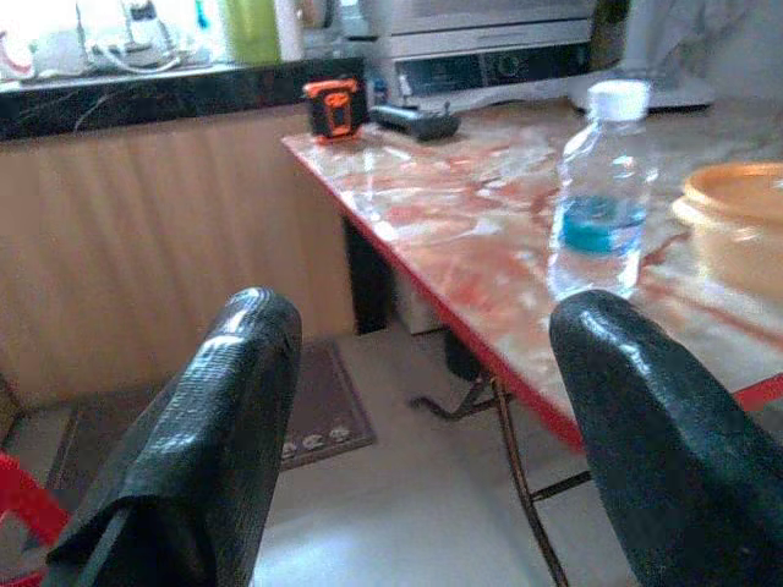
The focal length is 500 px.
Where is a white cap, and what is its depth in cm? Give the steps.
Pixel: (618, 100)
Opposite edges: (590, 100), (649, 100)
Size in the image = 649 - 590 = 59 px
Real size ≈ 3.3 cm
Distance from the camera = focal length * real size / size in the image = 500 * 3.3 / 59 = 28.0 cm
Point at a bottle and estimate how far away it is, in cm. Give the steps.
Pixel: (607, 170)
Opposite edges: (561, 186), (649, 195)
Size in the image = sqrt((649 - 561)^2 + (195 - 186)^2) = 88 px
Real size ≈ 5.2 cm
Distance from the camera = focal length * real size / size in the image = 500 * 5.2 / 88 = 29.5 cm
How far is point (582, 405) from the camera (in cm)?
8.9
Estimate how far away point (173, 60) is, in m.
1.258
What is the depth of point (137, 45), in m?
1.223
